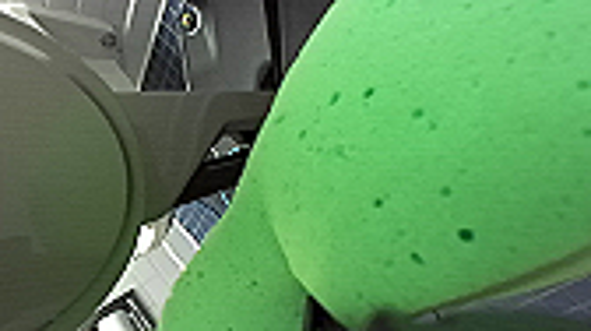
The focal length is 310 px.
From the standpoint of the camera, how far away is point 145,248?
2.306ft

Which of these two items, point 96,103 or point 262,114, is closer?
point 96,103

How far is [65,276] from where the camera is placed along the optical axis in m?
0.117

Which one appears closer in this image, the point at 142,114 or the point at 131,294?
the point at 142,114

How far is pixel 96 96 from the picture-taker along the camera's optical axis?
12.7 centimetres

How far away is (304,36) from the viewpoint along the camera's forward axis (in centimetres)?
50.9

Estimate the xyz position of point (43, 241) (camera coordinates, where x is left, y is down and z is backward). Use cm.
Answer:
(8.9, 2.7, -11.1)

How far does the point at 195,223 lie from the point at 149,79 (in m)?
0.531

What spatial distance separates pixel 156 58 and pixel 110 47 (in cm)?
13.3

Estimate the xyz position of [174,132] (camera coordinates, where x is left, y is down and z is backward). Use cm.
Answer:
(7.2, -2.3, -19.5)

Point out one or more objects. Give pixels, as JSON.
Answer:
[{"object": "sponge", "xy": [423, 160]}]

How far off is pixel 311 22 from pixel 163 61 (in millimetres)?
673

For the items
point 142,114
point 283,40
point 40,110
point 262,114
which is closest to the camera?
point 40,110

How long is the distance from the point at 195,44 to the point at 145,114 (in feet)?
1.648

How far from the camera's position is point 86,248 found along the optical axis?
0.399 feet

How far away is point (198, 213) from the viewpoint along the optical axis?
109.5 centimetres

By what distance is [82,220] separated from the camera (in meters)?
0.121

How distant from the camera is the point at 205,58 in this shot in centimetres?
61.2
